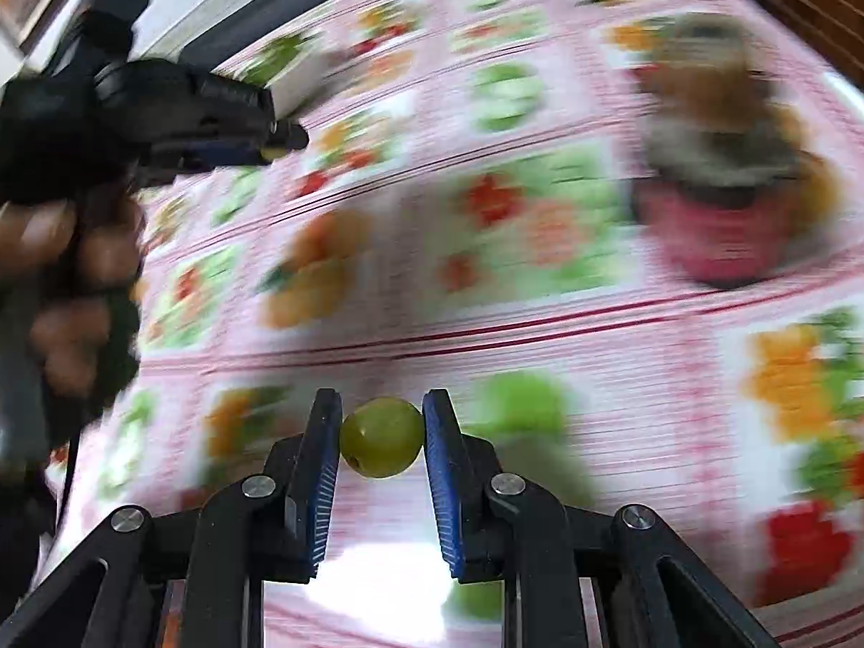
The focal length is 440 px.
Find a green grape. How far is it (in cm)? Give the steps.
Pixel: (380, 437)
Endpoints: (382, 397), (382, 477)
Span in pixels = 477 - 397 = 80 px
Actual span ~ 2.2 cm
Depth = focal length * actual span / span in pixels = 440 * 2.2 / 80 = 12.1 cm
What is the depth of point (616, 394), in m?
0.13
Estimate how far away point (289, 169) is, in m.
0.36
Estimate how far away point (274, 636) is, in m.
0.12
